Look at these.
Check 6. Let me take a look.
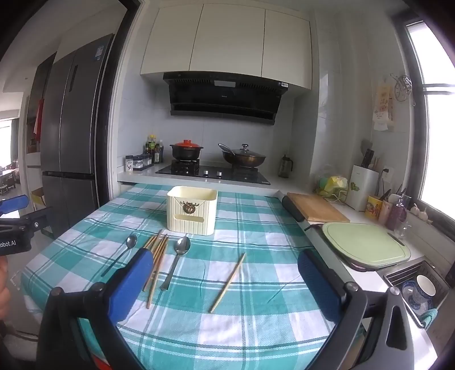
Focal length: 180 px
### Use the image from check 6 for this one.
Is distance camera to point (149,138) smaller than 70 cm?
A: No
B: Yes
A

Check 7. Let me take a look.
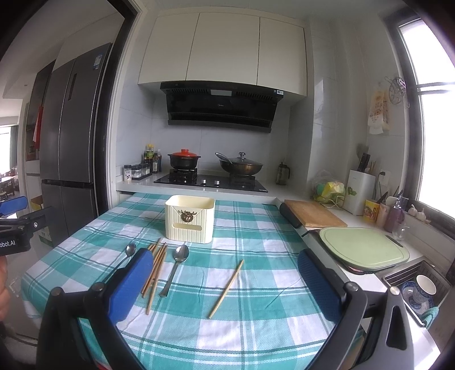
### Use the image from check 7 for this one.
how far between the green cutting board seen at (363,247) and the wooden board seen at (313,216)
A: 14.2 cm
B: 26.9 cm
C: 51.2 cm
B

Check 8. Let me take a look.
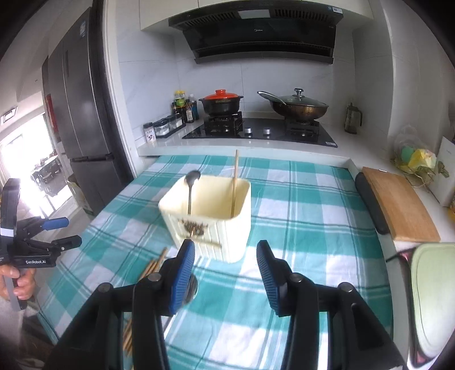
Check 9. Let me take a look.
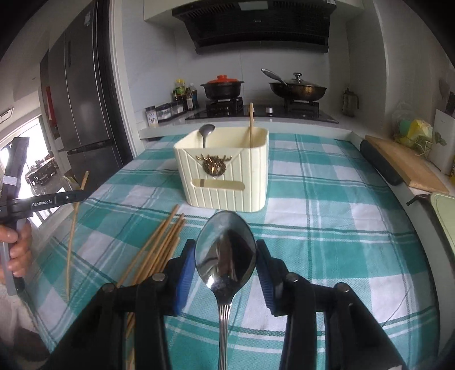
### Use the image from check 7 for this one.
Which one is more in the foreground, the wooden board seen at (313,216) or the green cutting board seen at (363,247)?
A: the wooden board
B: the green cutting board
B

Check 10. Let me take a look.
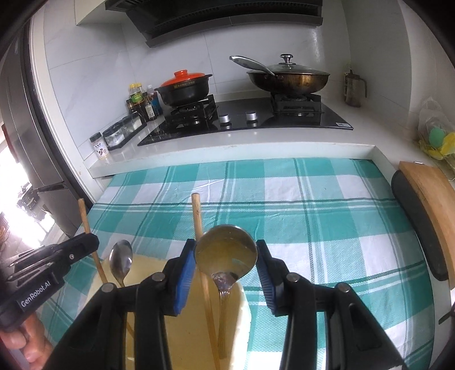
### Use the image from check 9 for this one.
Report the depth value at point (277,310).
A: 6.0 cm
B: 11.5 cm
A

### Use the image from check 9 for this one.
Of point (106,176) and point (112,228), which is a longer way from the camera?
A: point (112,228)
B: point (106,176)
B

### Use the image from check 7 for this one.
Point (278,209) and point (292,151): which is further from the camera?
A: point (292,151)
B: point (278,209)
A

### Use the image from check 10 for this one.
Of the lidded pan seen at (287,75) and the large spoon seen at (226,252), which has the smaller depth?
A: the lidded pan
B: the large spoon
B

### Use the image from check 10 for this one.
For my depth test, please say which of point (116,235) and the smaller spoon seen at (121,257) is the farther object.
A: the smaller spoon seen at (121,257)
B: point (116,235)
B

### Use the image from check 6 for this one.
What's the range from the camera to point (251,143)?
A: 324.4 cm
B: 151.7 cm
B

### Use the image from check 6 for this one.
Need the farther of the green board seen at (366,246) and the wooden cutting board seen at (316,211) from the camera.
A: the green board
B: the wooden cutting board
B

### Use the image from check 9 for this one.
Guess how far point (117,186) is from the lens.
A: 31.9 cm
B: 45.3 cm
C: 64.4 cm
B

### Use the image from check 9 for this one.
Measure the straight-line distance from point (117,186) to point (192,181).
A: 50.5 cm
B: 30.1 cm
B

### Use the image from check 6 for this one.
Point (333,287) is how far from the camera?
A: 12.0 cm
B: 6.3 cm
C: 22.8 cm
B

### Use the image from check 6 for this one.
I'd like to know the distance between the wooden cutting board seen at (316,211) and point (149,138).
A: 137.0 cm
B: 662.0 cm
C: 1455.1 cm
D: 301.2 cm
A

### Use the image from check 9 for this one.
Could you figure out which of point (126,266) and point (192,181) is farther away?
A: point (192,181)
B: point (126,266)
A

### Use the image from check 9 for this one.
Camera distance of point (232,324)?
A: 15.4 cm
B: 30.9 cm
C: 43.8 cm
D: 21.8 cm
A

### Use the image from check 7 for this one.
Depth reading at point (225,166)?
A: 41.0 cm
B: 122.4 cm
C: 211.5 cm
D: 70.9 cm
B

